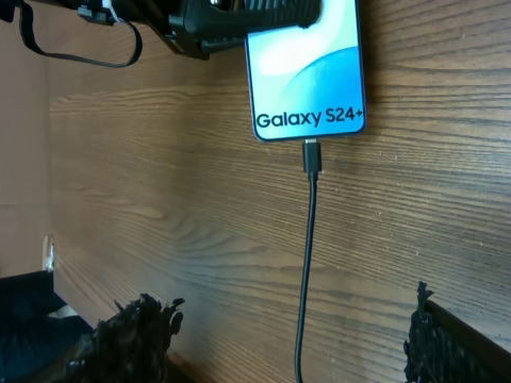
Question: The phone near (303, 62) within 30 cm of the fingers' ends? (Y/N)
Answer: Y

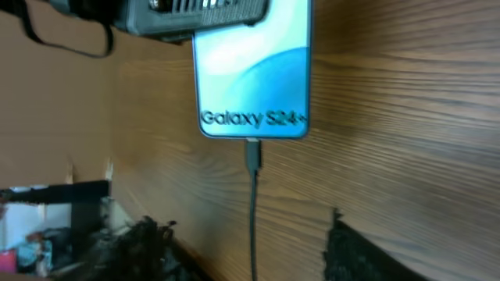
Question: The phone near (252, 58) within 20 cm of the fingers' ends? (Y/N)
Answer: Y

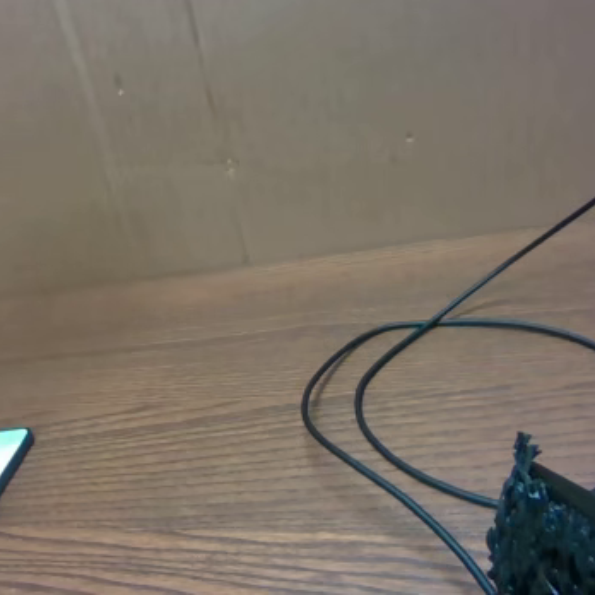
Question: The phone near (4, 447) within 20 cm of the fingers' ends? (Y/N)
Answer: N

